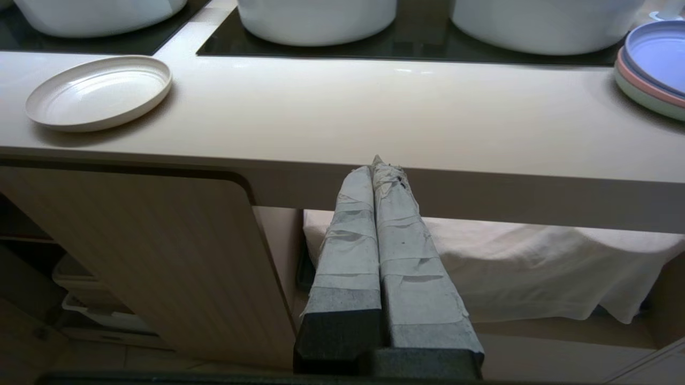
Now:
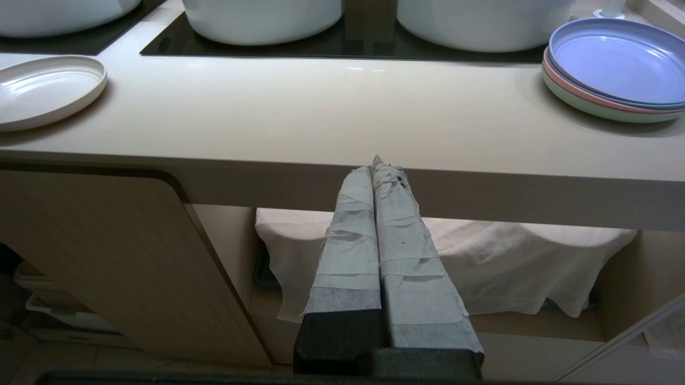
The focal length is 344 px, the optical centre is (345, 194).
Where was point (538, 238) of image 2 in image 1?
[595, 243]
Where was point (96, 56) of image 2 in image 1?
[154, 57]
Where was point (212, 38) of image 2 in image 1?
[267, 38]
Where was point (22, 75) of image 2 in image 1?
[86, 75]
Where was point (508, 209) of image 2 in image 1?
[589, 213]
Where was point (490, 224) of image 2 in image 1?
[543, 228]
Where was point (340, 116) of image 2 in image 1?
[413, 118]
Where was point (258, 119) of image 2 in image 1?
[330, 120]
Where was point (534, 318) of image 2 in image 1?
[584, 324]
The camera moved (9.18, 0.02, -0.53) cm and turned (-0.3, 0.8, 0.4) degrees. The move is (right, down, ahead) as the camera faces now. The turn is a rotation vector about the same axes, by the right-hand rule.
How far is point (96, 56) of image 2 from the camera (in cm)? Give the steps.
Same point in image 1: (154, 57)
Lens distortion: small
Without the rotation = (154, 57) rotated by (0.3, -0.8, -0.4) degrees = (146, 55)
Parallax in x = 146 − 96 = 50 px
Pixels from centre = 146 − 345 = -199 px
Depth = (focal length × move right − pixels from centre × move ahead) / parallax = (344 × 9.18 − (-199) × (-0.53)) / 50 = (3157.92 − 105.47) / 50 = 3052.45 / 50 = 61.0 cm
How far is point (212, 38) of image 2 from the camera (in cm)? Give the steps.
Same point in image 1: (267, 38)
Lens distortion: small
Without the rotation = (267, 38) rotated by (0.3, -0.8, -0.4) degrees = (261, 36)
Parallax in x = 261 − 212 = 49 px
Pixels from centre = 261 − 345 = -84 px
Depth = (focal length × move right − pixels from centre × move ahead) / parallax = (344 × 9.18 − (-84) × (-0.53)) / 49 = (3157.92 − 44.52) / 49 = 3113.4 / 49 = 63.5 cm
